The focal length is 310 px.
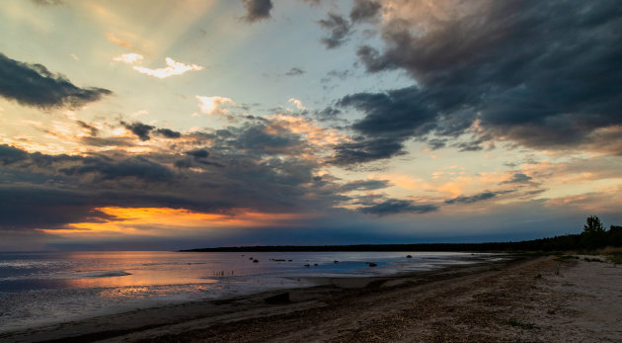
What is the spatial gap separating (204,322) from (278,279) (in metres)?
32.0

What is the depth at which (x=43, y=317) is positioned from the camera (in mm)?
22859

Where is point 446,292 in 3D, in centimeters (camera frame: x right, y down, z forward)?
(1033, 916, 2352)

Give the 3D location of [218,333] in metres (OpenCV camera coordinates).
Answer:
(-4.64, 8.14, 15.55)

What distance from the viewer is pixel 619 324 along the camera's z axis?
11.7 metres

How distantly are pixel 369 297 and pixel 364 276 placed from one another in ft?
88.8

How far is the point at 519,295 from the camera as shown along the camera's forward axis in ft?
63.2

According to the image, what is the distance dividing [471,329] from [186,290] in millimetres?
34301

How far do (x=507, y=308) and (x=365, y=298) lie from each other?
12.0 meters

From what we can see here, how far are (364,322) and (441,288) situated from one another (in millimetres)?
15580

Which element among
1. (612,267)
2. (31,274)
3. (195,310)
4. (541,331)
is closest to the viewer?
(541,331)

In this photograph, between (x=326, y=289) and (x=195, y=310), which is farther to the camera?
(x=326, y=289)

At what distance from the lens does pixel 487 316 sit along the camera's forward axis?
13.8 metres

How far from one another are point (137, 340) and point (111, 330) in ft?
14.2

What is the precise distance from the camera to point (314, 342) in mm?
11531

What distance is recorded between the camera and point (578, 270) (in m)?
35.8

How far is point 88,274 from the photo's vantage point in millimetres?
63688

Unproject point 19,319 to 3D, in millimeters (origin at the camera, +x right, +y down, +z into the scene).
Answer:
(-21017, 10669, 22266)

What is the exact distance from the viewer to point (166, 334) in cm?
1656

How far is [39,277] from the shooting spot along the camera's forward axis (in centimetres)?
5659

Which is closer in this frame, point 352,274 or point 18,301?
point 18,301

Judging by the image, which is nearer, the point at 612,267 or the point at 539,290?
the point at 539,290

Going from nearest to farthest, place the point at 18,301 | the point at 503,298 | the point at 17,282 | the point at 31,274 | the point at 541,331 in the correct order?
the point at 541,331, the point at 503,298, the point at 18,301, the point at 17,282, the point at 31,274
